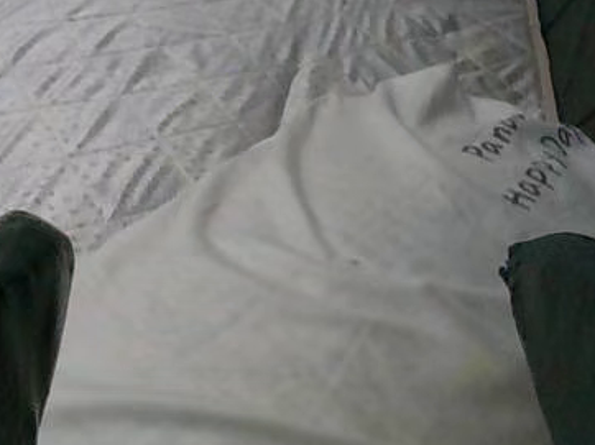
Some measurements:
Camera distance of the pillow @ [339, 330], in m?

0.331 m

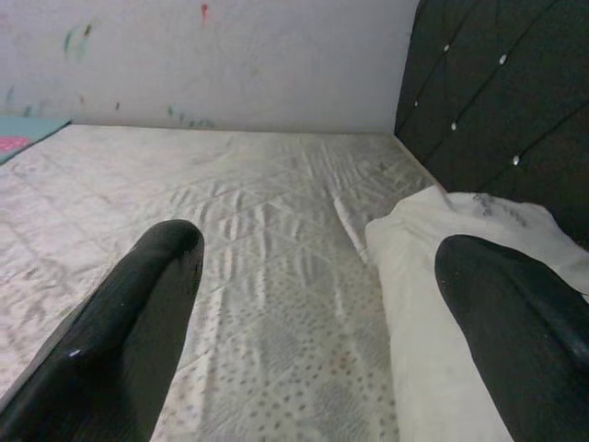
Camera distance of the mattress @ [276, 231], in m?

0.832 m

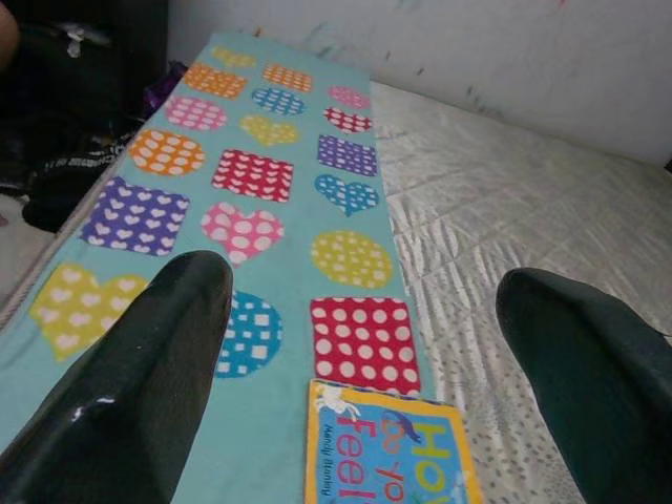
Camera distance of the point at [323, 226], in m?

0.712 m

